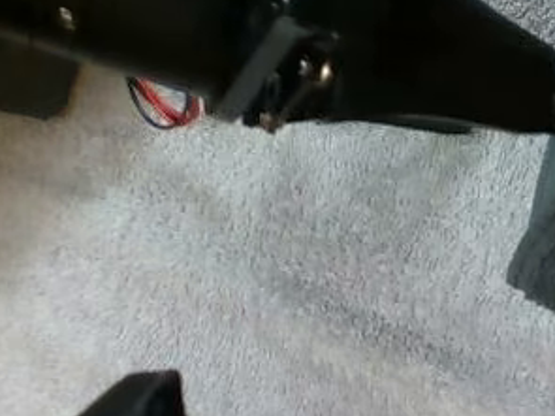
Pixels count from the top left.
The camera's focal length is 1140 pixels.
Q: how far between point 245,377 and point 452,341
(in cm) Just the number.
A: 8.3
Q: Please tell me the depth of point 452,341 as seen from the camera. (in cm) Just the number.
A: 37.9
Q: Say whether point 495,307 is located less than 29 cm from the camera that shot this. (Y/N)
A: N
